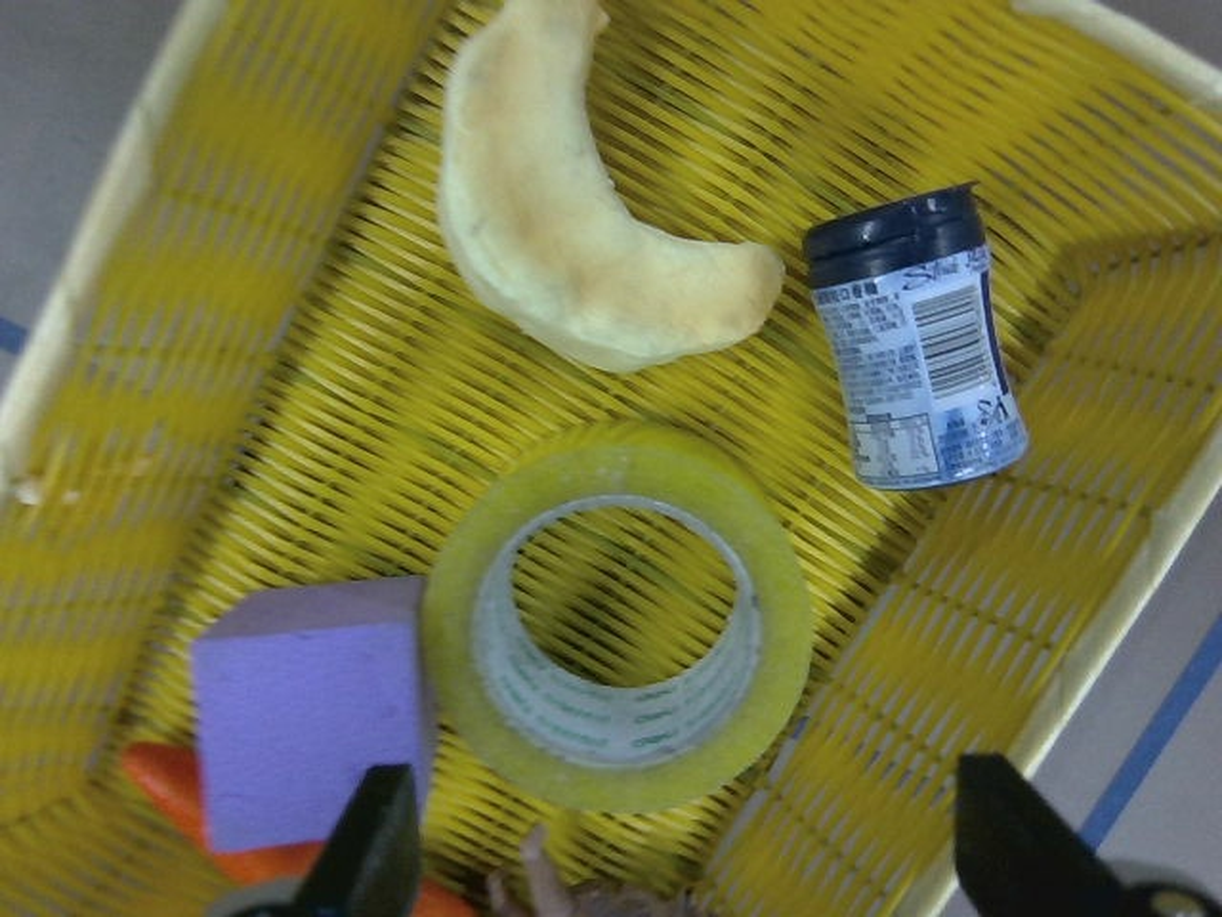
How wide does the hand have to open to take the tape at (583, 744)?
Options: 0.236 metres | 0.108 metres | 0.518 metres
0.108 metres
